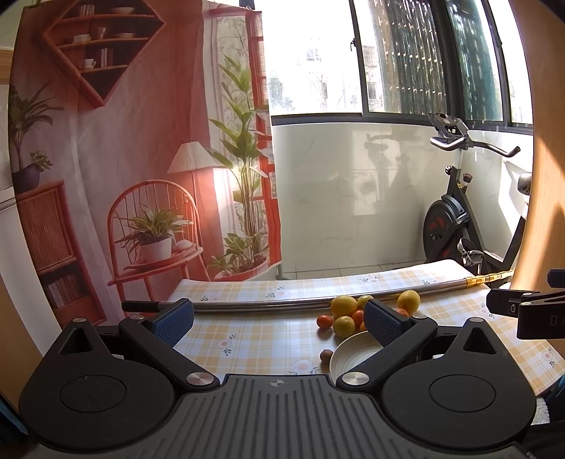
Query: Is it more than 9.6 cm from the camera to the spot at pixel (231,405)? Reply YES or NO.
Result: NO
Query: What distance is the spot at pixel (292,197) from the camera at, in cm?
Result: 160.9 cm
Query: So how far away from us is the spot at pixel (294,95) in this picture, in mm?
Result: 1521 mm
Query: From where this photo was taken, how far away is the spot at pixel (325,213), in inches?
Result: 64.7 in
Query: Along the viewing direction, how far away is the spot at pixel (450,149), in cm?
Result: 91.4 cm
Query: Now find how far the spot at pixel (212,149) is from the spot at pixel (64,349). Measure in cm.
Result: 112.6 cm
